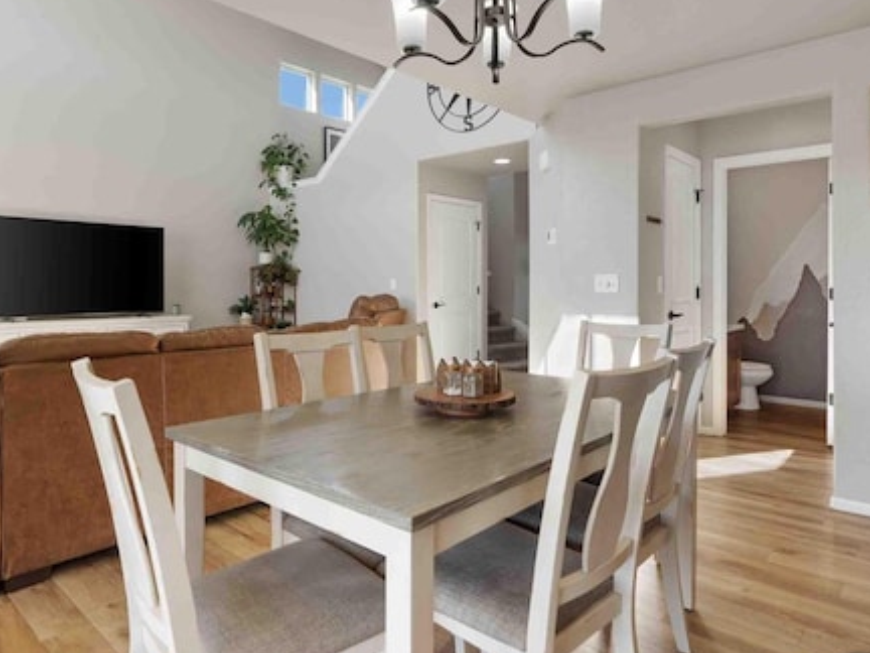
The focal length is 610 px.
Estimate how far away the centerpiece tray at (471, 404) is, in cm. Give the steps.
Edge pixels: (414, 397), (515, 402)
Physical size ≈ 28.2 cm
Size in the image = √((515 - 414)² + (402 - 397)²) = 101 px
Depth = focal length · physical size / size in the image = 610 · 28.2 / 101 = 170.3 cm
